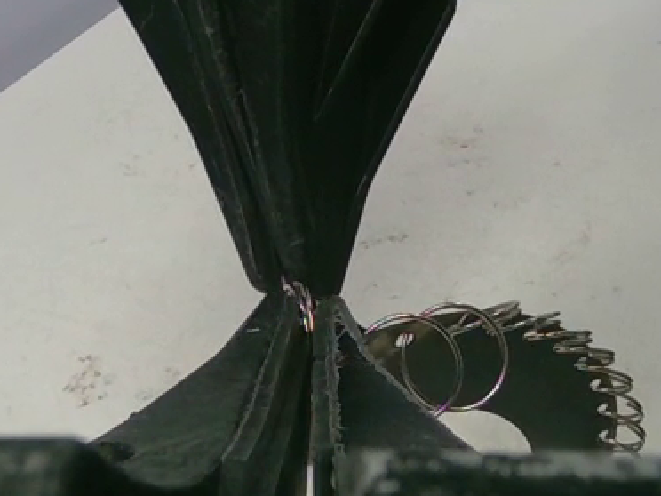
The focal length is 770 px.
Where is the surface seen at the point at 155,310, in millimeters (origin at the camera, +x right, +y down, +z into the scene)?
(-105, 37, 465)

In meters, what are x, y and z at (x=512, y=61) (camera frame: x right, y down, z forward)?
(0.146, -0.149, 0.609)

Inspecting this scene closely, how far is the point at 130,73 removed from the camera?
73.1cm

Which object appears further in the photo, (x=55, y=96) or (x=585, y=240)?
(x=55, y=96)

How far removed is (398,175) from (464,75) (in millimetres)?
138

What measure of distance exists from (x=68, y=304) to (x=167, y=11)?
37.7 centimetres

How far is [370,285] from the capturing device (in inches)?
17.51

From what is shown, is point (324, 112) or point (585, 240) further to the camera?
point (585, 240)

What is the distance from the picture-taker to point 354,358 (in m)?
0.107

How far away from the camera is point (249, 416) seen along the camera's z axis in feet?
0.284

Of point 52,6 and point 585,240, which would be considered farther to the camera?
point 52,6

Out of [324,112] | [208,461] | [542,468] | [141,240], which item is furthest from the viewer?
[141,240]

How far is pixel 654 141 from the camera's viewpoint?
0.495 metres

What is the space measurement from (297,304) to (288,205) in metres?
0.023

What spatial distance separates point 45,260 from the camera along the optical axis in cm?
52.6

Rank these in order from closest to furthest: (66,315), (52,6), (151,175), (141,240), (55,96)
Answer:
(66,315)
(141,240)
(151,175)
(55,96)
(52,6)

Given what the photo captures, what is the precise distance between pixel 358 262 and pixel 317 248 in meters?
0.308

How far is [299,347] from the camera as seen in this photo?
0.121 meters

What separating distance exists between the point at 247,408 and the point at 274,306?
0.144 ft

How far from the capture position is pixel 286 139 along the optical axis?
0.478 feet

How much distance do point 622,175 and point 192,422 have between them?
1.450 feet

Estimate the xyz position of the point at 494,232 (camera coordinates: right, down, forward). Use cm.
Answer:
(9.8, -1.0, 45.9)

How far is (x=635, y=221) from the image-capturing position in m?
0.442
